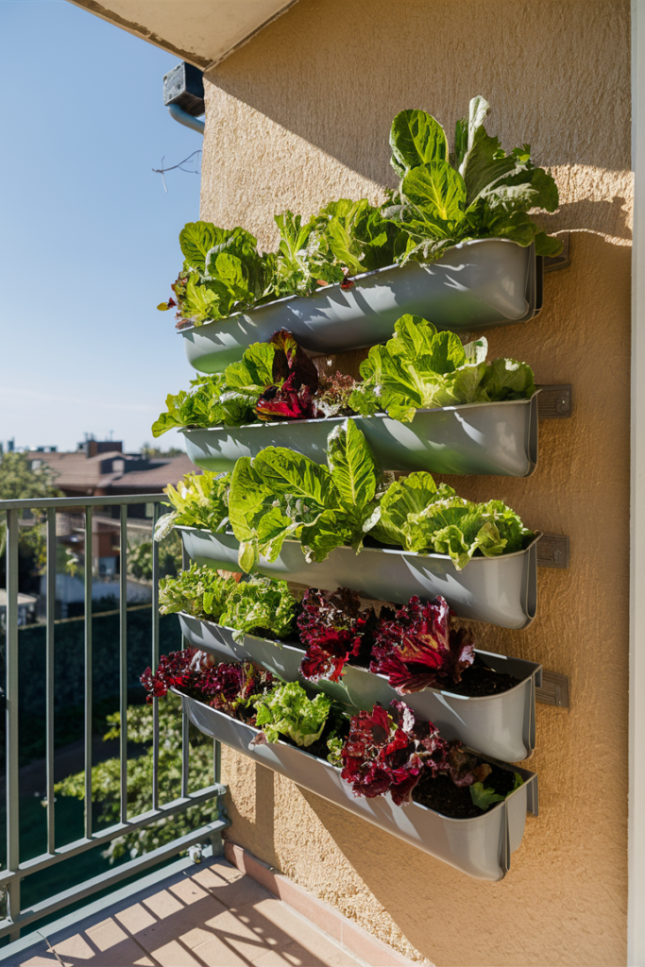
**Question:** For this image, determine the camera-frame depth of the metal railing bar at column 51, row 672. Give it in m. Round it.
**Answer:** 1.8

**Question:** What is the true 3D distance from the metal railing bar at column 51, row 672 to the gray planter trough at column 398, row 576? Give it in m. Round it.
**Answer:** 1.1

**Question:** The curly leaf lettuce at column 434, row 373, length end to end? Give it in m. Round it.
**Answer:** 0.3

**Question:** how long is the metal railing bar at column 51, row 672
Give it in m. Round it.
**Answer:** 1.0

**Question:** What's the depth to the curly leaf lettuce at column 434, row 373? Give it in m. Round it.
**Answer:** 1.2

